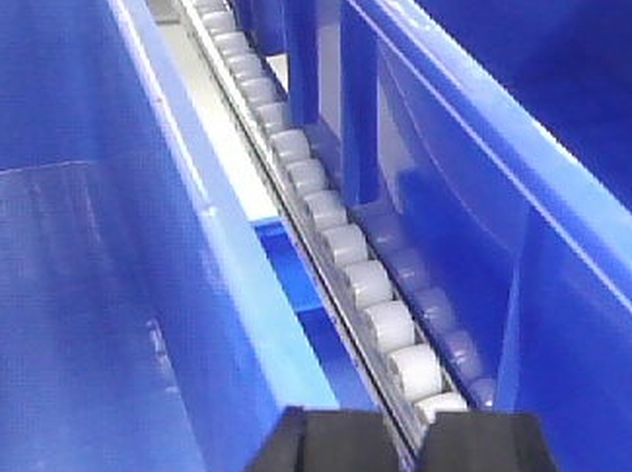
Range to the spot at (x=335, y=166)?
Roughly 0.598 meters from the viewpoint.

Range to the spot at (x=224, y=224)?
Roughly 0.311 meters from the viewpoint.

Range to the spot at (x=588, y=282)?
Roughly 0.325 meters from the viewpoint.

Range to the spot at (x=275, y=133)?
Roughly 0.653 meters from the viewpoint.

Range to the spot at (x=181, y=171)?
Roughly 0.339 meters from the viewpoint.

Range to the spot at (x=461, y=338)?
Roughly 0.480 meters from the viewpoint.

